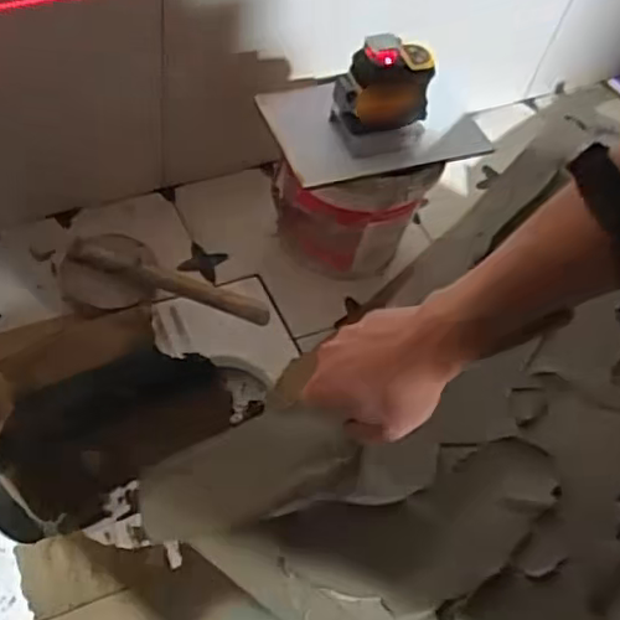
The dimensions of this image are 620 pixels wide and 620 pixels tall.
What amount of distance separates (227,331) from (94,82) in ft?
1.474

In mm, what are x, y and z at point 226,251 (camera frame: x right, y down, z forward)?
(-157, -104, 1266)

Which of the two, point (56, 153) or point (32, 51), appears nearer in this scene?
point (32, 51)

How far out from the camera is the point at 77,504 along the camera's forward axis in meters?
1.060

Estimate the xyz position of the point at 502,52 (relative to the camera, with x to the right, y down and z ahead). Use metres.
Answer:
(0.377, -0.528, 1.602)

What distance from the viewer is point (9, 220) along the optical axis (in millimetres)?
1223

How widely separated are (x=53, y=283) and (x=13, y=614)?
53.9 cm

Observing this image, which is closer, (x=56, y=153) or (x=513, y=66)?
(x=56, y=153)

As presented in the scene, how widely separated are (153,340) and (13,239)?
13.36 inches

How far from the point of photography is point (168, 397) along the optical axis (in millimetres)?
1123

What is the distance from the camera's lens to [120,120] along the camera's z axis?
118.3cm

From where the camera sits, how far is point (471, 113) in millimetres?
1619

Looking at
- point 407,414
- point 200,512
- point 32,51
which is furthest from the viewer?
point 32,51

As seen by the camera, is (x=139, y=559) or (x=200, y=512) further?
(x=139, y=559)

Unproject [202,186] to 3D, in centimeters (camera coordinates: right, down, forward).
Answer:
(-21.2, -23.3, 135.1)

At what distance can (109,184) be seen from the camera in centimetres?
126.8

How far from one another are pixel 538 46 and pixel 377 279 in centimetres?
68.1

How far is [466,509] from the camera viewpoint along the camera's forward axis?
642mm

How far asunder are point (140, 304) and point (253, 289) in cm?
18.9

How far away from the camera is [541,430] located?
0.711 metres

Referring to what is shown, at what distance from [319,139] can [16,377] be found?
0.556 metres

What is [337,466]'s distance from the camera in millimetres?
576

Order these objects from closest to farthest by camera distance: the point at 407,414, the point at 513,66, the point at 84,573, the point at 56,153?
the point at 407,414 → the point at 84,573 → the point at 56,153 → the point at 513,66
